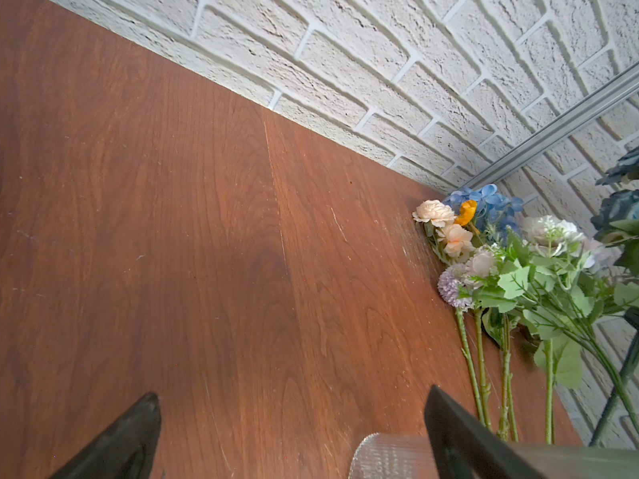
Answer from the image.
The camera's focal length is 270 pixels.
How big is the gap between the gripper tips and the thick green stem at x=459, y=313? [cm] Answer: I estimate 43.0 centimetres.
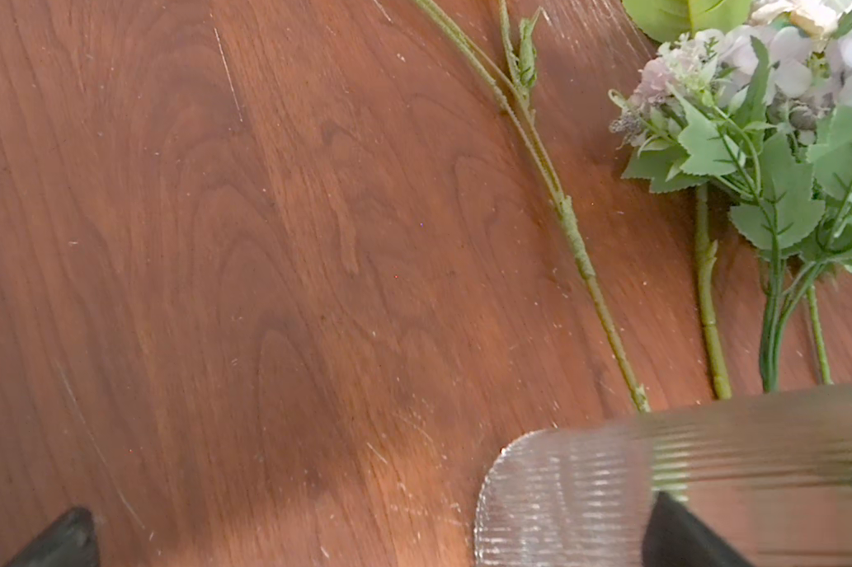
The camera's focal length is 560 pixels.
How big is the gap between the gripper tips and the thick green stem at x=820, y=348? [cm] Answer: I estimate 37.8 centimetres.
